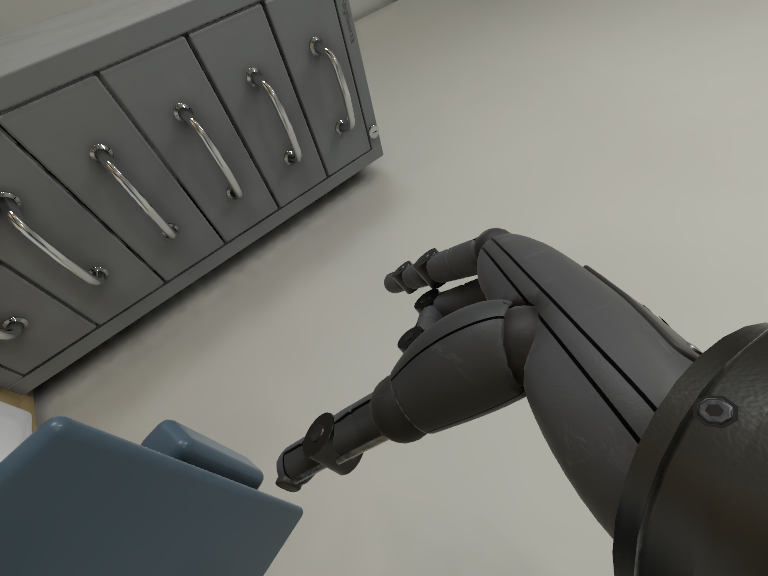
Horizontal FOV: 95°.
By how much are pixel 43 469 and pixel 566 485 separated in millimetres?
341

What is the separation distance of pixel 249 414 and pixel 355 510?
0.528ft

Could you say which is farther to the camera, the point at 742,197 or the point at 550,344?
the point at 742,197

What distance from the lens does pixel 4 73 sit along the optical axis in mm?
307

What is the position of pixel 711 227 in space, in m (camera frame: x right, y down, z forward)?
(0.399, -0.074, 0.427)

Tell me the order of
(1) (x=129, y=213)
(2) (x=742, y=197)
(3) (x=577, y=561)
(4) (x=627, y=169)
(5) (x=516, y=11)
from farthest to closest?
(5) (x=516, y=11) > (4) (x=627, y=169) > (2) (x=742, y=197) > (1) (x=129, y=213) > (3) (x=577, y=561)

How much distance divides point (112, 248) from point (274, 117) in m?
0.261

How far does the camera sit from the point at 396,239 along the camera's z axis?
528mm

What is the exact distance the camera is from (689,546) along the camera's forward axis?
3.8 centimetres

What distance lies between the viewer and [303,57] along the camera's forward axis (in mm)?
457

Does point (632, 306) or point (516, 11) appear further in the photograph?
point (516, 11)

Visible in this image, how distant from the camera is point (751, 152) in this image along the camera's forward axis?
1.611 feet

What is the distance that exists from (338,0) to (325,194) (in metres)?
0.280

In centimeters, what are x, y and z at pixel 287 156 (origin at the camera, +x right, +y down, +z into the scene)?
(-14.0, -19.0, 50.7)

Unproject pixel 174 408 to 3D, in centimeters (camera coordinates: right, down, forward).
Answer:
(-25.3, 14.5, 42.2)

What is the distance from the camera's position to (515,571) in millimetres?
269

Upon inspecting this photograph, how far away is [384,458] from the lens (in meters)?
0.339

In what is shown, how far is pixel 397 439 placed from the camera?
0.307 ft

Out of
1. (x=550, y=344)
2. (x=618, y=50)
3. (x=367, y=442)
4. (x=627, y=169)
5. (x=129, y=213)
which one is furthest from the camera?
(x=618, y=50)

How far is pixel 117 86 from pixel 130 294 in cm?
24.9

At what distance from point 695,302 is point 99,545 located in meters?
0.497

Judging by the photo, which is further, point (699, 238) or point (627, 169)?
point (627, 169)

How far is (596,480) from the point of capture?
56 mm
